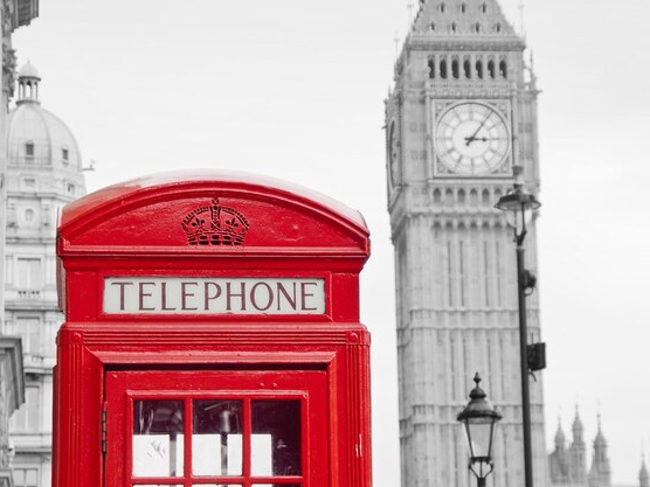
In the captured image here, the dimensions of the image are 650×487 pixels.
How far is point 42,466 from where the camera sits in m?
42.2

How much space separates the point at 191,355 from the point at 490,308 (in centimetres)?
6978

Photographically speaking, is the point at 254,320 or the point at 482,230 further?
the point at 482,230

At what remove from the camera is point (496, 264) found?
7394cm

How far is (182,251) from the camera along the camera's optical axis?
4679 mm

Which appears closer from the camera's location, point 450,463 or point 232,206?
point 232,206

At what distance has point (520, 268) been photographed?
14134 millimetres

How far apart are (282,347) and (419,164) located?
69488 millimetres

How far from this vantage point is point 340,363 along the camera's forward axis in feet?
15.5

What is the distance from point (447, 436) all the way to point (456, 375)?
270 centimetres

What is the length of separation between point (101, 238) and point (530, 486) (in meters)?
8.97

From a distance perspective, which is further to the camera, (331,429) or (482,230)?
(482,230)

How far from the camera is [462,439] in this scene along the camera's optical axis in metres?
71.9

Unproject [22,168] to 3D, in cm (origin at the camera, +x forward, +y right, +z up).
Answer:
(4709, -842, 209)

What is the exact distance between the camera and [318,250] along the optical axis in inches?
188

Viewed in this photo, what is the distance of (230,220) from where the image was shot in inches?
189

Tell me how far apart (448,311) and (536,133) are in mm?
8674

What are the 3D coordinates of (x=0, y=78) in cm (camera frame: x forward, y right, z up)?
(2012, -386, 196)

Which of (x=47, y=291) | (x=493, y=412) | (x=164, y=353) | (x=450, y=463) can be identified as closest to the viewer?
(x=164, y=353)

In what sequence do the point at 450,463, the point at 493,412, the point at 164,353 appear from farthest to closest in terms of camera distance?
the point at 450,463, the point at 493,412, the point at 164,353

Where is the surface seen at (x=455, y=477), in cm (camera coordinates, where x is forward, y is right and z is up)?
(7200, 555, -996)

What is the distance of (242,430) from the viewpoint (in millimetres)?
4586

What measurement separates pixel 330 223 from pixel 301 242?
0.36ft
